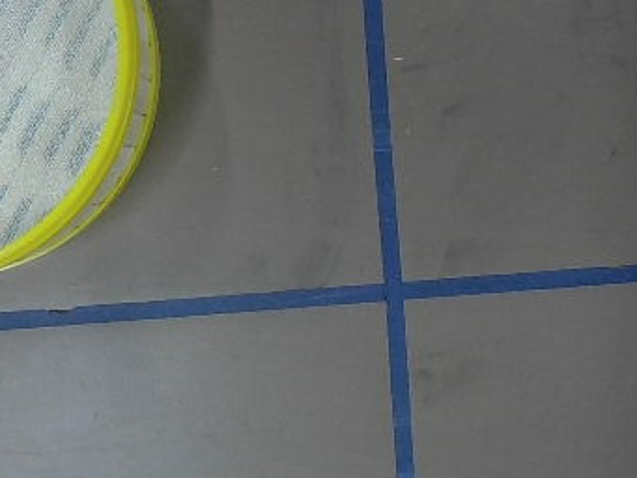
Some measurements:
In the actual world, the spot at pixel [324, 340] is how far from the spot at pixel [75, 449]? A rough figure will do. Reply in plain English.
The segment joining the spot at pixel [324, 340] and the spot at pixel [75, 449] has a length of 6 inches.

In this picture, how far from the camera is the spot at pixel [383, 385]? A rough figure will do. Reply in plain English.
The camera is separated from the spot at pixel [383, 385] by 19 inches.

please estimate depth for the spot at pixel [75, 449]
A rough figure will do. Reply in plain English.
From the viewpoint of this photo, the spot at pixel [75, 449] is 19 inches away.

